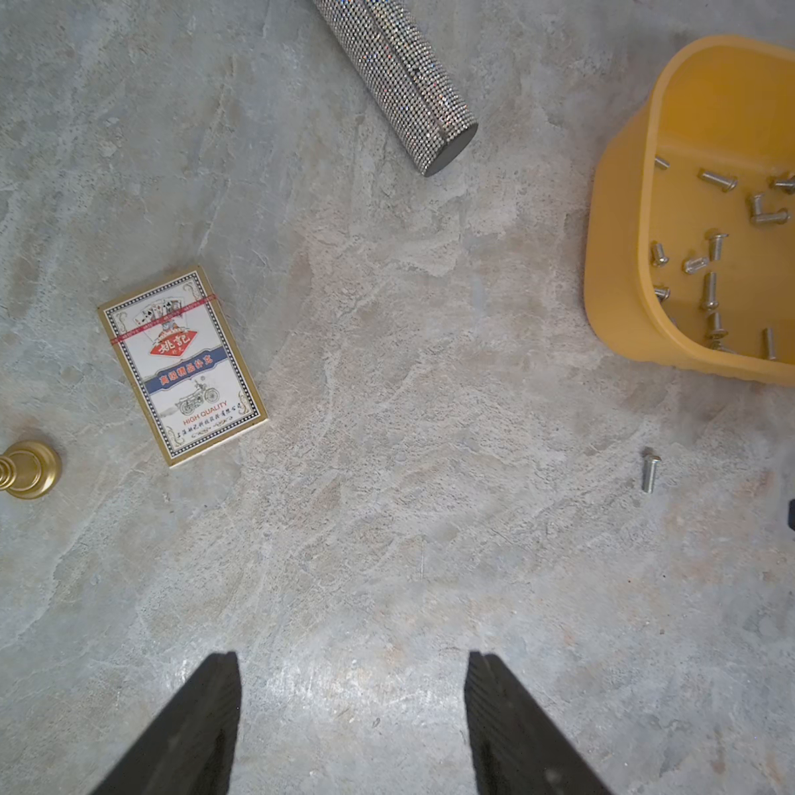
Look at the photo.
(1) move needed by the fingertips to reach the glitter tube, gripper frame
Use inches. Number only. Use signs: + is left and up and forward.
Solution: [-0.8, +5.1, +8.9]
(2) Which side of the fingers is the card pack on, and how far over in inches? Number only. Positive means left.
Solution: +3.7
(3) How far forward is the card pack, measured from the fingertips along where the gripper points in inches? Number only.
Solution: 6.1
